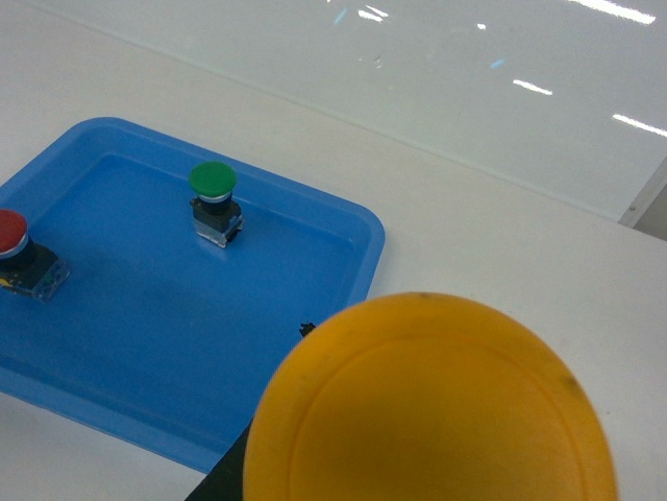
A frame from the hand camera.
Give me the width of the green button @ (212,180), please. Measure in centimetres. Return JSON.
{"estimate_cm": 4}
